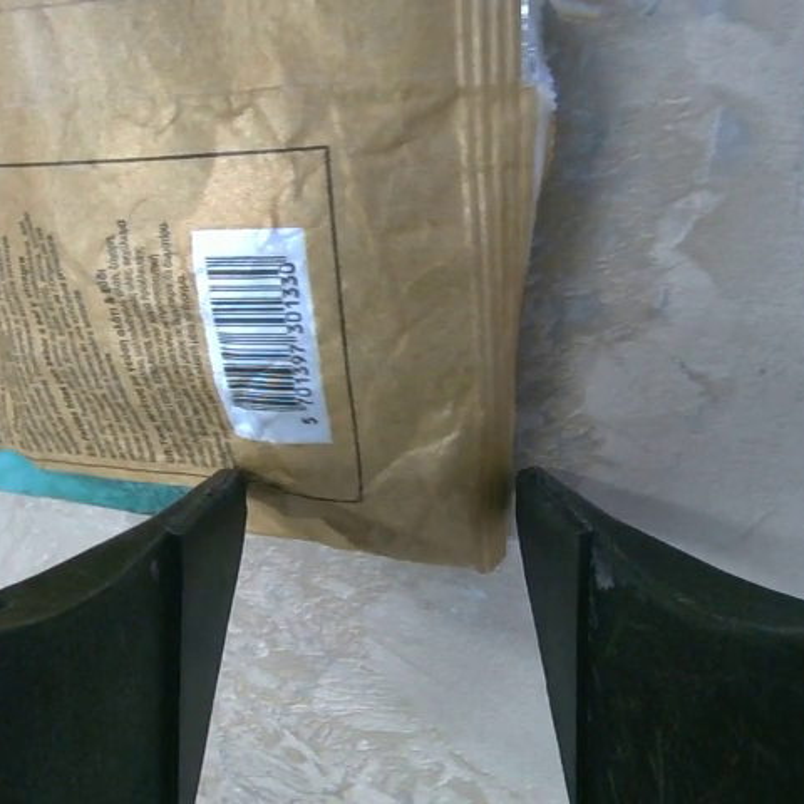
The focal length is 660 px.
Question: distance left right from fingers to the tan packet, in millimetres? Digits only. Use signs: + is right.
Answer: -41

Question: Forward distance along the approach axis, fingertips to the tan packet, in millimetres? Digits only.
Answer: 21

